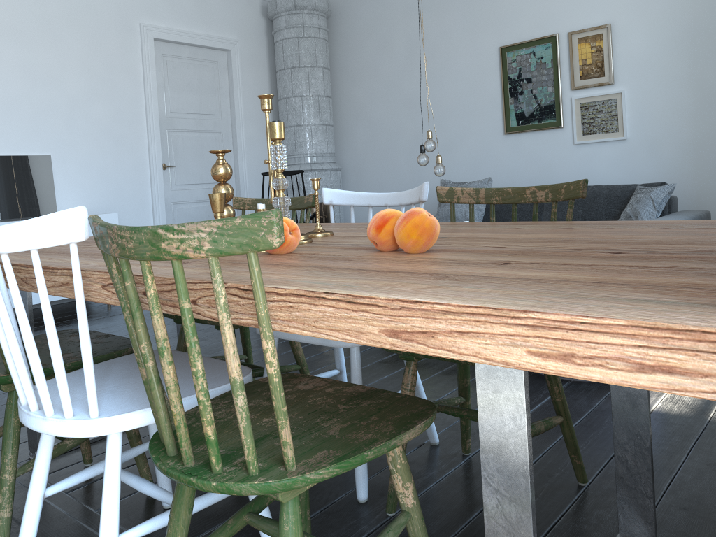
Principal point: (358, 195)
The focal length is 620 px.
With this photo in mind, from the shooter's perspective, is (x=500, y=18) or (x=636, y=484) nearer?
(x=636, y=484)

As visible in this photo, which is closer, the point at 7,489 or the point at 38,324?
the point at 7,489

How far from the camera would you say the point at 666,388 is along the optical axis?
0.53m

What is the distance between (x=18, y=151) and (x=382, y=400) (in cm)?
474

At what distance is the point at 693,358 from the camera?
1.69 feet

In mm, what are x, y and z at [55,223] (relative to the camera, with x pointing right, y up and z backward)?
(-531, -50, -1081)

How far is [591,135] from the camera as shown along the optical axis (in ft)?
17.2

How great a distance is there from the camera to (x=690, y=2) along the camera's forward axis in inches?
185

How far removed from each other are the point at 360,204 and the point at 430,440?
81 cm

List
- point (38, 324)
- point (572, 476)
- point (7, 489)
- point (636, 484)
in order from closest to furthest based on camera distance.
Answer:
1. point (636, 484)
2. point (7, 489)
3. point (572, 476)
4. point (38, 324)

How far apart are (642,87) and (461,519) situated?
4319 millimetres

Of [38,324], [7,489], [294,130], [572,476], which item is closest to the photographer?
[7,489]

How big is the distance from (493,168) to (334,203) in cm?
390

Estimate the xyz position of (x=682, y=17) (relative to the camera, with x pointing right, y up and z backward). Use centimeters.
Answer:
(250, 136, -474)

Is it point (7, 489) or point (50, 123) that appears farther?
point (50, 123)

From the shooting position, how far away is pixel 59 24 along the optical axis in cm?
522

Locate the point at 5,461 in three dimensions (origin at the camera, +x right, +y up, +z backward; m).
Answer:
(-0.85, -0.64, -1.49)

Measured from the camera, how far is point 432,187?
20.7 ft

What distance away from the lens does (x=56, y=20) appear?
5195 millimetres

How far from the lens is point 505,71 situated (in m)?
5.70

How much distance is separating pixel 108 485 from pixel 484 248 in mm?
850

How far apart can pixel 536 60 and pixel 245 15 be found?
10.5 ft

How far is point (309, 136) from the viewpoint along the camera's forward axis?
6.66 m
